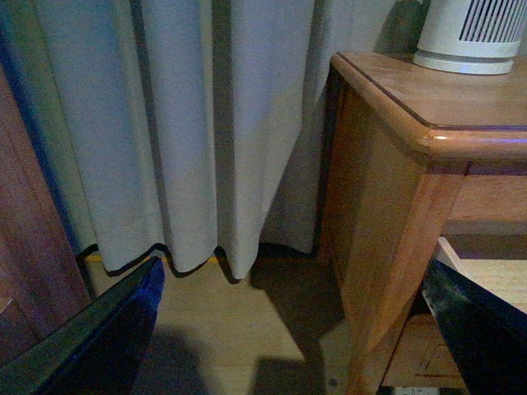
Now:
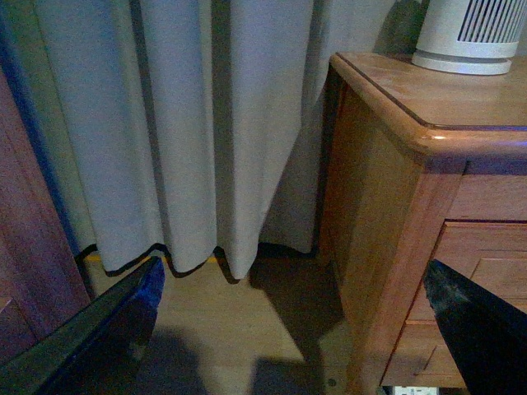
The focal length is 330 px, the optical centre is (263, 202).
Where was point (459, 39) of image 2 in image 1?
[461, 39]
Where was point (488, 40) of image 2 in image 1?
[490, 40]
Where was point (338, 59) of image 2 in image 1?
[339, 59]
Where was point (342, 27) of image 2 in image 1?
[343, 27]
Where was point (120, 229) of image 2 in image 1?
[121, 228]
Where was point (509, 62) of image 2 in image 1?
[511, 61]
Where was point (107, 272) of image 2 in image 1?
[108, 272]
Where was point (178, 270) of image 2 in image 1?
[179, 270]
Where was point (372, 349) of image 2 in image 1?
[373, 349]
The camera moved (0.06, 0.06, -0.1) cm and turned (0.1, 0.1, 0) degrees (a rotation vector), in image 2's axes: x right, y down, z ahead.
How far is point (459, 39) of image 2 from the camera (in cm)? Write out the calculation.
Same point in image 1: (461, 39)
Lens distortion: small
Corrected for the turn = (461, 39) rotated by (-0.1, -0.1, 0) degrees = (460, 40)
Parallax in x = 460 - 459 = 1 px, too small to triangulate
Depth ≈ 46.4 cm
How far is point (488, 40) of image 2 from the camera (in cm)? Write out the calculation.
Same point in image 1: (490, 40)
Lens distortion: small
Corrected for the turn = (490, 40) rotated by (-0.1, -0.1, 0) degrees = (489, 41)
Parallax in x = 489 - 488 = 1 px, too small to triangulate
Depth ≈ 45.5 cm
